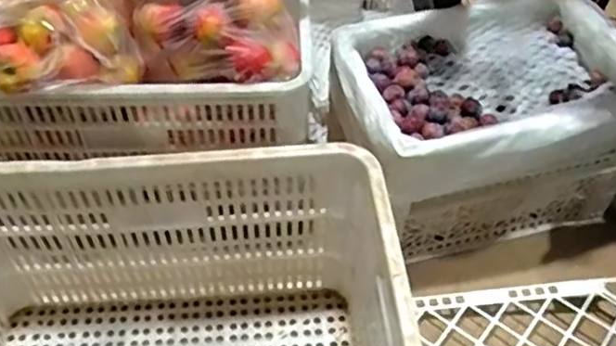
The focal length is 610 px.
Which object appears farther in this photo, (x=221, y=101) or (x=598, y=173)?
(x=598, y=173)

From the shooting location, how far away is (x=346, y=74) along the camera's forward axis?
39.50 inches

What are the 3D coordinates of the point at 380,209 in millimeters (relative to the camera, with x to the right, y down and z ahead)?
(88, 44, 748)

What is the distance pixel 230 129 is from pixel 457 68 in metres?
0.414

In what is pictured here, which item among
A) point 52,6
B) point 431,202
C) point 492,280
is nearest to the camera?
point 52,6

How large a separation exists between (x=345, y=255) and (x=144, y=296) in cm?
35.3

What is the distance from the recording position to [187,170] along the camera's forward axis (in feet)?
2.656

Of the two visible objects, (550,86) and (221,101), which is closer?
(221,101)

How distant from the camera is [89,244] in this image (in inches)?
35.92

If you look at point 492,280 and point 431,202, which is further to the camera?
point 492,280

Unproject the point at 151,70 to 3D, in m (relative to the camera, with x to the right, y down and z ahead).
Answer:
(-0.241, -0.157, 0.926)

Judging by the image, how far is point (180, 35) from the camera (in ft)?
2.857

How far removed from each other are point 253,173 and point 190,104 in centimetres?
18.4

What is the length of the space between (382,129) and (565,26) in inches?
18.28

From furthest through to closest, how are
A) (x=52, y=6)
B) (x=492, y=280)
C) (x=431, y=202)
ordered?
(x=492, y=280) > (x=431, y=202) > (x=52, y=6)

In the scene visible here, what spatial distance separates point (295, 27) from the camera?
103.3 cm

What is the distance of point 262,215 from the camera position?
2.933 ft

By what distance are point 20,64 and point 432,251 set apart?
0.753 metres

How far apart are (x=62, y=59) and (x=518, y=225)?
2.756 feet

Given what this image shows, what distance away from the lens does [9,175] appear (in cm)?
77.9

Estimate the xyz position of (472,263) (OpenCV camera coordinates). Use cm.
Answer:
(30.0, 16.6, 113.9)

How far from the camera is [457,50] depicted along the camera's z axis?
3.662 feet

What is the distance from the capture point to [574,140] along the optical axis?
93.8 cm
